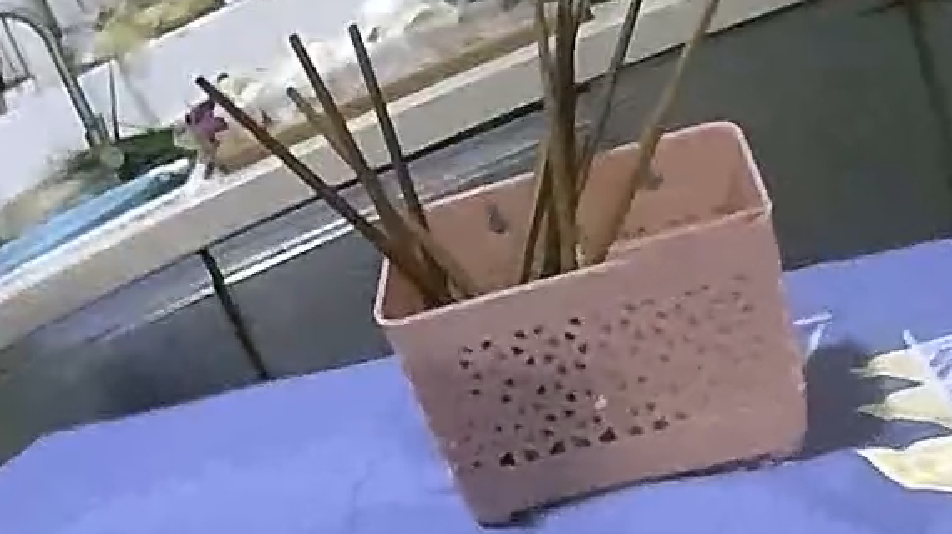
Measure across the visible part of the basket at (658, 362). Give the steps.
Real size ≈ 15.5 cm
Opposite edges: (404, 369), (781, 281)
Size in pixels = √((781 - 404)² + (369 - 281)²) = 387 px
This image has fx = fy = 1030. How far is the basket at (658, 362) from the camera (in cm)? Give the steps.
Depth = focal length × real size / size in pixels = 1030 × 15.5 / 387 = 41.3 cm
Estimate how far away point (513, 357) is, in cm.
40.8
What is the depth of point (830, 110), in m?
0.96
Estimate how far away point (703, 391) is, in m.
0.40
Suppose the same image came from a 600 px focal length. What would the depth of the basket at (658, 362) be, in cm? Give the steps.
Depth = focal length × real size / size in pixels = 600 × 15.5 / 387 = 24.0 cm
